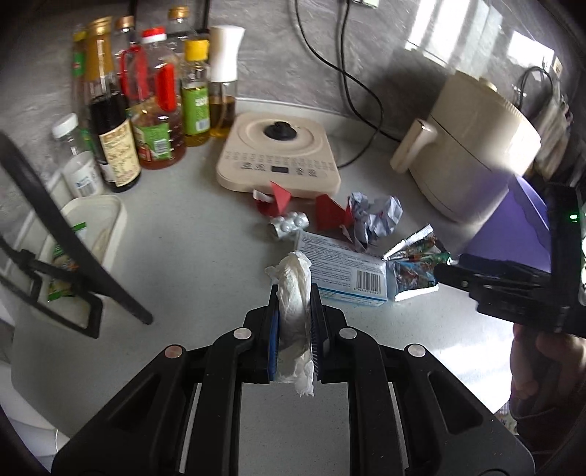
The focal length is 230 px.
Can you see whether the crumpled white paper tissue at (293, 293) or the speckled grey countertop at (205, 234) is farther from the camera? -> The speckled grey countertop, I'd say.
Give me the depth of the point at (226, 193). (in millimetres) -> The camera is 289mm from the point at (226, 193).
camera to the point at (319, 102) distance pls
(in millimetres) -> Depth: 402mm.
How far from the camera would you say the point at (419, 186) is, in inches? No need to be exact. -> The point at (419, 186) sits about 15in away.
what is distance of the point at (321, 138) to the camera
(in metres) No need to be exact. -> It's 0.37m away.
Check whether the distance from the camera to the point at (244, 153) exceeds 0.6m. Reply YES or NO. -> NO
